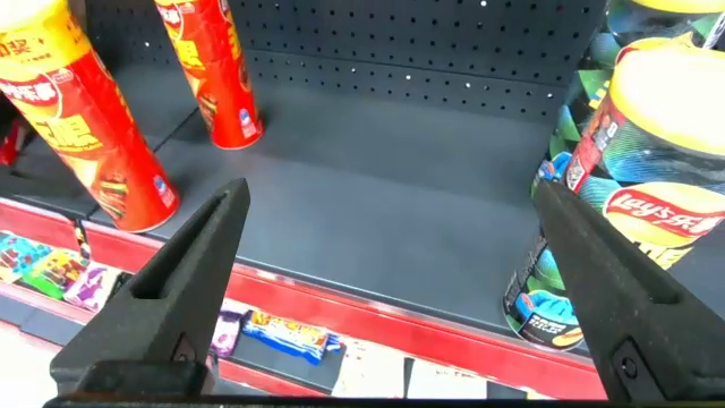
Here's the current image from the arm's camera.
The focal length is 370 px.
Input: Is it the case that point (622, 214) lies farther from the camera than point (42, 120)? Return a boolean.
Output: false
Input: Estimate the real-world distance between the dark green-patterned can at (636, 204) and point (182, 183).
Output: about 415 millimetres
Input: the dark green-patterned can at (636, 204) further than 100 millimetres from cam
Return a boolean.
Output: true
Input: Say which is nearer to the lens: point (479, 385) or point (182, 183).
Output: point (182, 183)
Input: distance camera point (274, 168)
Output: about 430 millimetres
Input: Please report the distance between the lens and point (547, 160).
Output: about 352 millimetres
